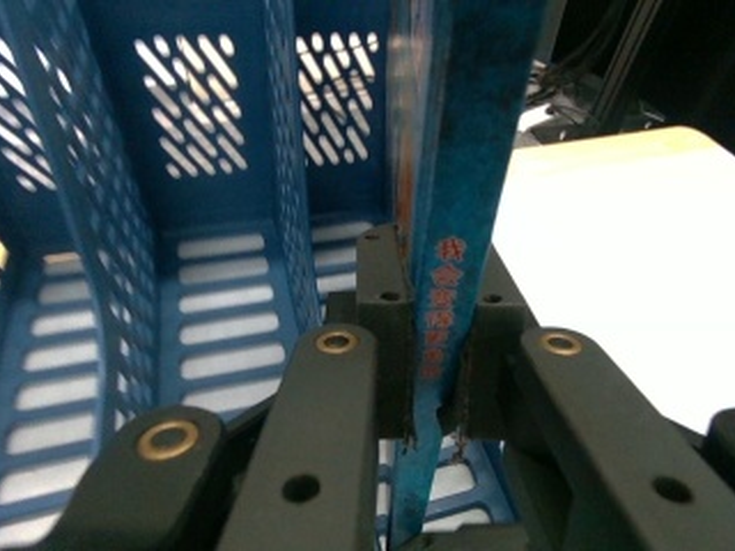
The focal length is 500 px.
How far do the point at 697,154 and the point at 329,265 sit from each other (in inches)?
16.37

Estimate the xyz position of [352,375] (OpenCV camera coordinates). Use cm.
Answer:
(-0.2, 1.4, 6.9)

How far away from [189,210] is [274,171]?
68 mm

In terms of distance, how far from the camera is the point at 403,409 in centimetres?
9.1

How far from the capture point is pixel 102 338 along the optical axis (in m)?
0.19

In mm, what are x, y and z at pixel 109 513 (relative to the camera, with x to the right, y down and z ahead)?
(-26, 24, 51)

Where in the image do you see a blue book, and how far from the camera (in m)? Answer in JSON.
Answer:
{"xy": [462, 207], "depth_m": 0.068}

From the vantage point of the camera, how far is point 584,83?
179.1cm

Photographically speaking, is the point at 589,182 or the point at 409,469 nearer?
the point at 409,469

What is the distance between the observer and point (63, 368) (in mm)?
280

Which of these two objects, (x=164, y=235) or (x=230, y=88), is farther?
(x=164, y=235)

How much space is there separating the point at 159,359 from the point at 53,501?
0.270 feet

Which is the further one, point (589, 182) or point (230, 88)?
point (589, 182)

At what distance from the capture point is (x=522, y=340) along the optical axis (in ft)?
0.25

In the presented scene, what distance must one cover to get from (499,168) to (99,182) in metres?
0.20

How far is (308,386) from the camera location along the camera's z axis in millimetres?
67

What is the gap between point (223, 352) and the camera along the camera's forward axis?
295 mm

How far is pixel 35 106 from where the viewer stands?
0.15m
